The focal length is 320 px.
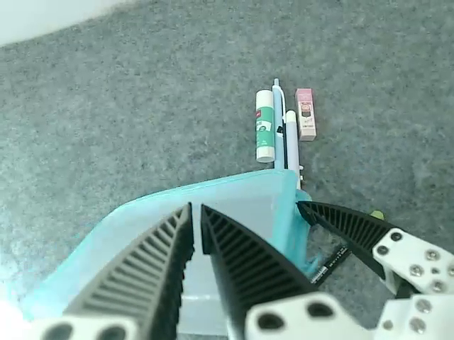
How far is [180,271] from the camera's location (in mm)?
104

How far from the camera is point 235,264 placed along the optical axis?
0.306 ft

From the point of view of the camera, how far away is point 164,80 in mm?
393

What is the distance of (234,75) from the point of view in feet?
1.281

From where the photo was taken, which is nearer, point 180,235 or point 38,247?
point 180,235

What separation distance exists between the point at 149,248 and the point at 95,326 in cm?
3.3

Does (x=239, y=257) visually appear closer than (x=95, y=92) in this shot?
Yes

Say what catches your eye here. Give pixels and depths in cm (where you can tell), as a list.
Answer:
- small pink eraser [306, 122]: 35.8 cm
- white pen [291, 138]
- light blue pen [277, 117]: 36.6 cm
- glue stick [265, 124]: 36.2 cm

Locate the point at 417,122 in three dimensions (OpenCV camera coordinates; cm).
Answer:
(21.5, -5.7, 36.4)

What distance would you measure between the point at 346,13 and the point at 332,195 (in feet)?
0.790

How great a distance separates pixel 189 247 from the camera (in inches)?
4.74

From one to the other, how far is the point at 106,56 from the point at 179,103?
0.116 metres

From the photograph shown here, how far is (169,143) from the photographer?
1.205 feet

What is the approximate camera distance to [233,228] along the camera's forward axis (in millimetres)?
111

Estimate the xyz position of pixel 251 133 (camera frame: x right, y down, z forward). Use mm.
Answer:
(28, -45, 371)

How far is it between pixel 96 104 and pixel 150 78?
0.235 feet

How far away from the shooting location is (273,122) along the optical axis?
366mm
